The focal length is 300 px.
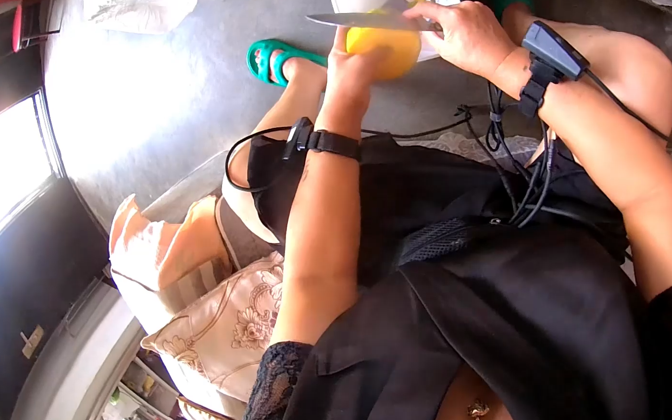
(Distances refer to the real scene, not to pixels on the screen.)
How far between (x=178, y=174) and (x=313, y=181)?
1.053m

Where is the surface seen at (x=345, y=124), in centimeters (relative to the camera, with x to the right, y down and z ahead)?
(1.1, -10.6, 35.7)

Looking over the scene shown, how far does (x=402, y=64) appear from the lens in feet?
1.205

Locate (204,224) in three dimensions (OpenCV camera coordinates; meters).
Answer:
(-0.251, 0.029, 0.523)

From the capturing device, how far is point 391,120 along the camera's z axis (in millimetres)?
774

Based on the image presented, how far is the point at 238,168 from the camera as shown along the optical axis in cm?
38.0

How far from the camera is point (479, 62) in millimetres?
267

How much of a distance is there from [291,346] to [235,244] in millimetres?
354

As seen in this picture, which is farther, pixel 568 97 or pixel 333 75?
pixel 333 75

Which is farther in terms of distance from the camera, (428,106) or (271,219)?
(428,106)

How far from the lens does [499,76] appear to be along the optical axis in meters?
0.260

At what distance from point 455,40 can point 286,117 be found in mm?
329

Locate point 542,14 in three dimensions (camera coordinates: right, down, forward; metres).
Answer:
(0.500, -0.497, 0.484)

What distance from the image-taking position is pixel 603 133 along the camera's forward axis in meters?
0.187

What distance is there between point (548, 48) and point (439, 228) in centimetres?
23.2

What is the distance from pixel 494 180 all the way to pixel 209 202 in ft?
1.602

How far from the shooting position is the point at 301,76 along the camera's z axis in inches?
24.74

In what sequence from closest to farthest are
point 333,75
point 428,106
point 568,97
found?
point 568,97, point 333,75, point 428,106

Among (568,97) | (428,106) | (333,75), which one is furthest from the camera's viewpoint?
(428,106)

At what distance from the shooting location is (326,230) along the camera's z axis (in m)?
0.338

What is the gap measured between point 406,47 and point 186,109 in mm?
922

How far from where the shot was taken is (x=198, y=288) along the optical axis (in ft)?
1.763
